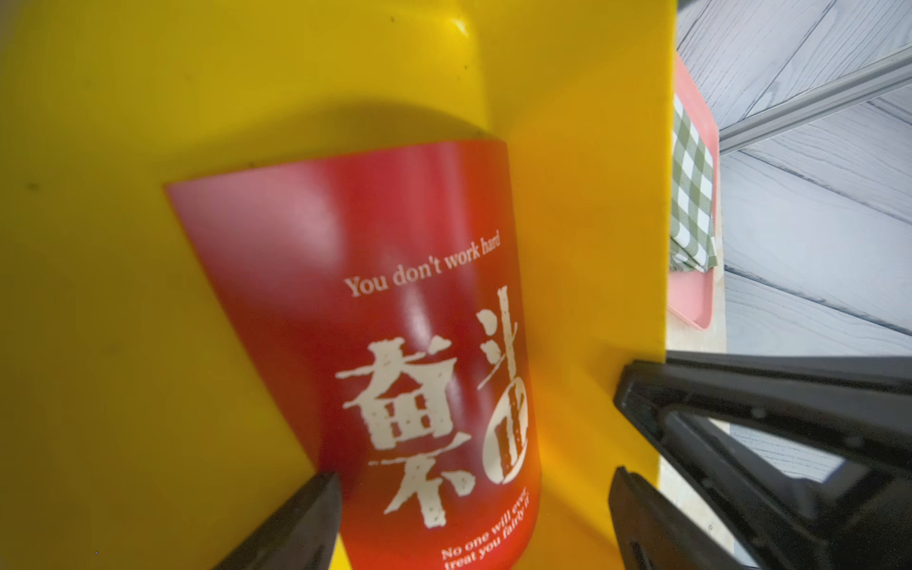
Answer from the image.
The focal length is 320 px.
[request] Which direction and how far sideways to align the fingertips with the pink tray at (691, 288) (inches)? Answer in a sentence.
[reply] Measured sideways from the fingers, the position of the pink tray is 11.2 inches right.
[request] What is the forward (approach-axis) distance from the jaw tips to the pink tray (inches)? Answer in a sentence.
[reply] Looking down the gripper's axis, the fingertips are behind the pink tray by 12.0 inches.
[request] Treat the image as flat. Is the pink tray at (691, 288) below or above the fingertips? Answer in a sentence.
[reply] The pink tray at (691, 288) appears above the fingertips in the image.
